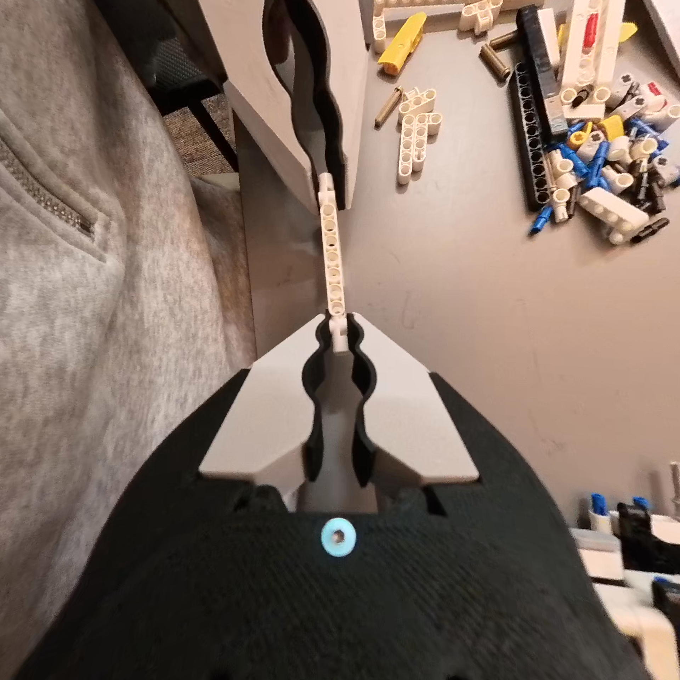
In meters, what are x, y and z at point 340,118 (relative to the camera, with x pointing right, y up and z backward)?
(0.000, 0.101, -0.130)

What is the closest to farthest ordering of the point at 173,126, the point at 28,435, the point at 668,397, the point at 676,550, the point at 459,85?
1. the point at 28,435
2. the point at 676,550
3. the point at 668,397
4. the point at 459,85
5. the point at 173,126

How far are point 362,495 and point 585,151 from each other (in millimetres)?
220

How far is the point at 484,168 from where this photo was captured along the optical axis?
6.60 inches

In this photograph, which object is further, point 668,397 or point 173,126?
point 173,126

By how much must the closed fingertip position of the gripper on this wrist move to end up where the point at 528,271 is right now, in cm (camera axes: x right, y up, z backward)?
(10.4, 2.3, -0.4)

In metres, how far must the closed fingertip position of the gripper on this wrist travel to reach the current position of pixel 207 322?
0.075

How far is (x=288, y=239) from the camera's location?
180 mm

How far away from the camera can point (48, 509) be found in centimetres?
9.6

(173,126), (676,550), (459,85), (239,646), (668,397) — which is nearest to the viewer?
(239,646)

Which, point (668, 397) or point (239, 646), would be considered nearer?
point (239, 646)

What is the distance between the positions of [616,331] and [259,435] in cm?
18.1

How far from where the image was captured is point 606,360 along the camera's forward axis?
0.478 feet

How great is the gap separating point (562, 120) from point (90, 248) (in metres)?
0.236

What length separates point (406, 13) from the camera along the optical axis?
0.614 ft

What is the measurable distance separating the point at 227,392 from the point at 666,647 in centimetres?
14.7

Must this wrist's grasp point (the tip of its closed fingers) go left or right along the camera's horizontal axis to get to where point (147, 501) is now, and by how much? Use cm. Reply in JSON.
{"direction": "left", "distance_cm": 4.0}

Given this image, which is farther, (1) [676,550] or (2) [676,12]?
(2) [676,12]

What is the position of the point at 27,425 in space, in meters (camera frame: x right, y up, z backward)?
(-0.098, -0.027, -0.089)

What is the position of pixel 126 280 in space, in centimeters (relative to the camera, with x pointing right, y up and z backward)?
(-11.1, 3.1, -14.8)

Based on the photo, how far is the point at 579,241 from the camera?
15.5 centimetres

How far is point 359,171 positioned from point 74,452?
7.80 inches

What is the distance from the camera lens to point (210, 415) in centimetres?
7.8

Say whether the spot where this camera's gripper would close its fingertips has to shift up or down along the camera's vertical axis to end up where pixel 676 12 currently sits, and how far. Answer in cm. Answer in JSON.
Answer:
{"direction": "up", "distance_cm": 16.1}

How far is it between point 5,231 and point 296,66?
15.5 centimetres

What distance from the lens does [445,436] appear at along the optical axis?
7.2 centimetres

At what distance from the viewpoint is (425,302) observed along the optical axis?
0.163m
